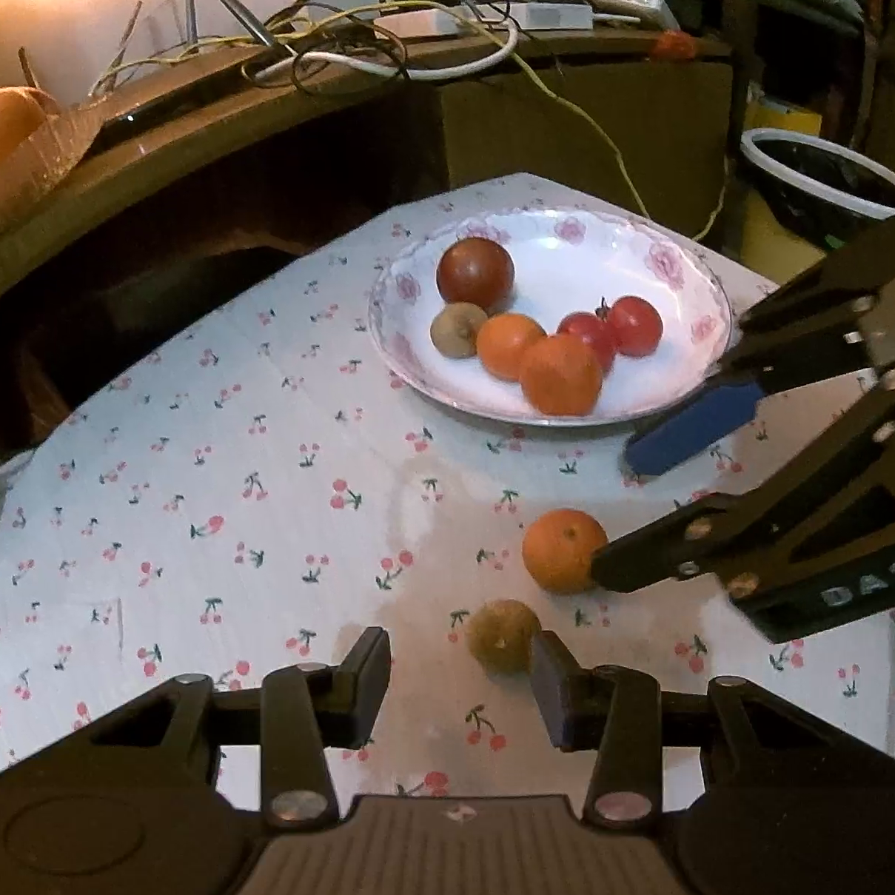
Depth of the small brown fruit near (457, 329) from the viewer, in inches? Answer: 9.7 inches
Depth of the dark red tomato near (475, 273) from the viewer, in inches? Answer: 10.0 inches
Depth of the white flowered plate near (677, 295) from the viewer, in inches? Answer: 10.4 inches
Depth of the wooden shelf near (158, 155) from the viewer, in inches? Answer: 8.8 inches
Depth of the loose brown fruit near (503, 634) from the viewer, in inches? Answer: 6.9 inches
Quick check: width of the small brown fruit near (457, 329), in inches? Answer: 0.9 inches
